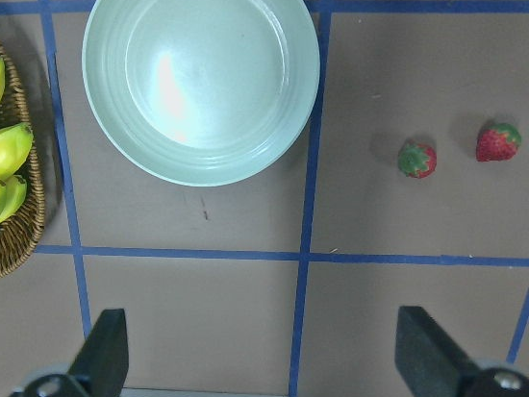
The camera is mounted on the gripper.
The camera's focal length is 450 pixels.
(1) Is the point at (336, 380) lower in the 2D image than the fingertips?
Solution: yes
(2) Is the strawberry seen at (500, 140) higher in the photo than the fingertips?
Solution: yes
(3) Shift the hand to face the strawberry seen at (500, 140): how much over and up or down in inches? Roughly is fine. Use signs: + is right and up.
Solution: (8, 2)
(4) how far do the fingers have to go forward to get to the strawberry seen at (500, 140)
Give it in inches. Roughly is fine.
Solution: 10
